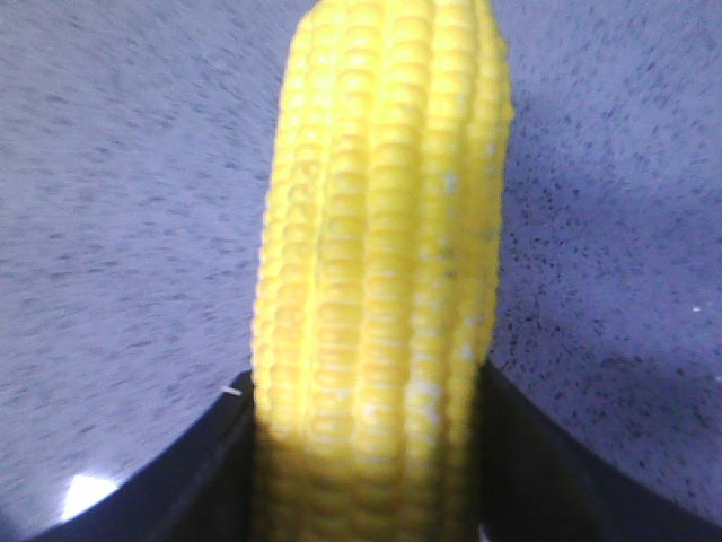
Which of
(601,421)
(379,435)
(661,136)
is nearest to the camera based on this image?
(379,435)

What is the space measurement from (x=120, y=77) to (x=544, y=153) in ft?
0.59

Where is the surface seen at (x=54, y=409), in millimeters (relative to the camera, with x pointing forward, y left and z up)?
(210, 113, -57)

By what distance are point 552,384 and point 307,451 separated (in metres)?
0.14

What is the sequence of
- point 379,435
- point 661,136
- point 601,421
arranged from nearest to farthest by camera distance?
point 379,435, point 601,421, point 661,136

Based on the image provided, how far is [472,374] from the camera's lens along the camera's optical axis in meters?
0.10

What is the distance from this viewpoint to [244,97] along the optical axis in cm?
23.5

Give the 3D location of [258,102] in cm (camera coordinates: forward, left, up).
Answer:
(23.4, 4.1, 6.5)

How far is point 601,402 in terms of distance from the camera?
0.652 ft

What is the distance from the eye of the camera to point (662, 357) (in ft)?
0.66

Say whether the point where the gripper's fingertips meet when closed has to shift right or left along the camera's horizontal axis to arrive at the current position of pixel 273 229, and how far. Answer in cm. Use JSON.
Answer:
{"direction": "left", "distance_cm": 1.8}

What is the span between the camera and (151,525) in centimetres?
6.5

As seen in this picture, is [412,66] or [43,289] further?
[43,289]

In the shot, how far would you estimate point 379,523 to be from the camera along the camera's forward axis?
0.09 metres

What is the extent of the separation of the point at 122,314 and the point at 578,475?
0.615 feet

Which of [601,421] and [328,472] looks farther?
[601,421]

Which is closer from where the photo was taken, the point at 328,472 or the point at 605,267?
the point at 328,472

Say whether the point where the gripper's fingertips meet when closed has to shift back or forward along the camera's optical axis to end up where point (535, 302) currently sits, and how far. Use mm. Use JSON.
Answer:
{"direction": "forward", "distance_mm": 91}

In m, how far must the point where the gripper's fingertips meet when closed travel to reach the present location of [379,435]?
0.03

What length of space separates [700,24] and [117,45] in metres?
0.24

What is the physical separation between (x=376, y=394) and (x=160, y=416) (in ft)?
0.49

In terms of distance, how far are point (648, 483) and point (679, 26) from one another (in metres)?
0.18

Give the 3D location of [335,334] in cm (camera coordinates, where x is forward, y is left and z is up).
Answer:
(8.7, 0.3, -1.2)

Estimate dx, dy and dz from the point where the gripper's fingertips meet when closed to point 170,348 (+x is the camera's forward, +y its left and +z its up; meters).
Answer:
(0.096, 0.074, -0.002)

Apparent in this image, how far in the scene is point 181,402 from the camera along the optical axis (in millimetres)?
208

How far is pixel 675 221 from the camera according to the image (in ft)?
0.69

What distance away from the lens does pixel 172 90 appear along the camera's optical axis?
0.24 meters
